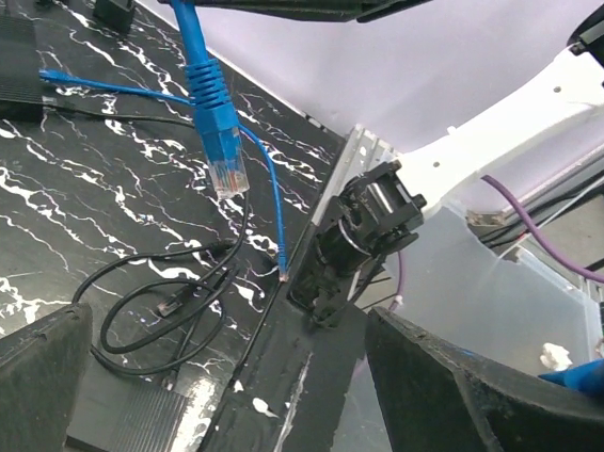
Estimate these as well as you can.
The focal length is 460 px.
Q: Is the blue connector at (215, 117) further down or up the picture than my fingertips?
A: up
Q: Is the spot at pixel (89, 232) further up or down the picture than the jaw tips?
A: up
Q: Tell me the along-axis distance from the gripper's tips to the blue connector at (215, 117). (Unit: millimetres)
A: 45
